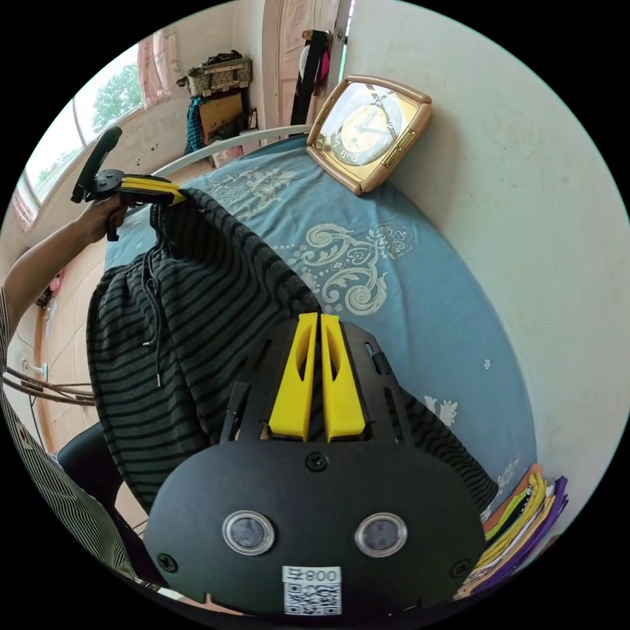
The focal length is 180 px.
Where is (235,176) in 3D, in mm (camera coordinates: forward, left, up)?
(375, 219, 387)

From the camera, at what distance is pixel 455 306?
0.281m

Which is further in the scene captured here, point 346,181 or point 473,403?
point 346,181

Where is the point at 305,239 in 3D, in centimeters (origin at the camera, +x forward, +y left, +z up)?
(31.2, 2.0, 14.6)

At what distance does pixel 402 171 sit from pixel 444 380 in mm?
470

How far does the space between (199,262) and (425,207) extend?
491mm

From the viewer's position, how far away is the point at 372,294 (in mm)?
282

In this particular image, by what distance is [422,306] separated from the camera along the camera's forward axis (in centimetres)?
27.8

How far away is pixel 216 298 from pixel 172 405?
164 mm

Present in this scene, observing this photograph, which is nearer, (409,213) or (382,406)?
(382,406)

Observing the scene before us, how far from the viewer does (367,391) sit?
71 mm

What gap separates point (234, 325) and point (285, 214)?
24.2cm

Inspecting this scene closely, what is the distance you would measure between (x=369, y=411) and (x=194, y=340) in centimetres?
24.9

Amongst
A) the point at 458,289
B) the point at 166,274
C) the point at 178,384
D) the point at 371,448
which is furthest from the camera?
the point at 458,289

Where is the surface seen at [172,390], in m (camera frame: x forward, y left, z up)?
(0.193, 0.193, -0.093)

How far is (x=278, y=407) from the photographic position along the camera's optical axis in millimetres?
64

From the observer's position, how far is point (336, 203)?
347 mm

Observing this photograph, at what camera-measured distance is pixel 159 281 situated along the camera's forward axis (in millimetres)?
233

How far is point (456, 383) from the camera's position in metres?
0.240

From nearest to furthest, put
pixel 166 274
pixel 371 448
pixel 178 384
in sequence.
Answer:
pixel 371 448, pixel 178 384, pixel 166 274

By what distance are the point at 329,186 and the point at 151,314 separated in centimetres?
44.7

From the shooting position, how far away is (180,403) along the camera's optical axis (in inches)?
7.21

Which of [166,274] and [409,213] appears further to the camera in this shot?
[409,213]
